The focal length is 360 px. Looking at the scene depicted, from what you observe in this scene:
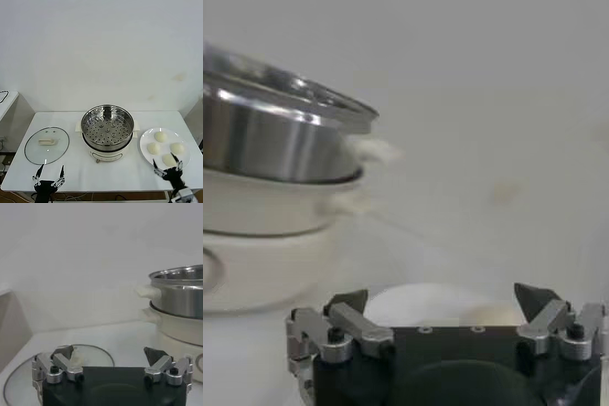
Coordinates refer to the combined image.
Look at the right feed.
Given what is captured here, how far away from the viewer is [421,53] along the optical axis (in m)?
0.611

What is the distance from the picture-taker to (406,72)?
2.038 ft

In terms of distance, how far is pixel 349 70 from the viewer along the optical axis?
622 mm

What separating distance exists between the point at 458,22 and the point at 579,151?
0.302 m

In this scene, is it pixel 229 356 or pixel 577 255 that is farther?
pixel 577 255

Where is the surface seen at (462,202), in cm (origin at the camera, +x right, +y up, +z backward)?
(10.7, 0.1, -67.8)

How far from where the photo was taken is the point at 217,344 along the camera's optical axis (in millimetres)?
315

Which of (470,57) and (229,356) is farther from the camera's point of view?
(470,57)

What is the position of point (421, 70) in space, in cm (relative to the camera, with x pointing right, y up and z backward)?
(2.6, 22.5, -61.9)

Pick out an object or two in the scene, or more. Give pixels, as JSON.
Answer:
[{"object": "steamer", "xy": [204, 167]}]

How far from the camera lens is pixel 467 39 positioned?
602mm

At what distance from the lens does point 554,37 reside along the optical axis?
0.596 metres

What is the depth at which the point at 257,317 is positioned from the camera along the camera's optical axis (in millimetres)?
362

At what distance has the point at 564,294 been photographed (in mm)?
675

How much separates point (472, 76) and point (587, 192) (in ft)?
0.947

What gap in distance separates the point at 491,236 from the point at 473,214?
2.12 inches

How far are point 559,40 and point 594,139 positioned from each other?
0.583 ft
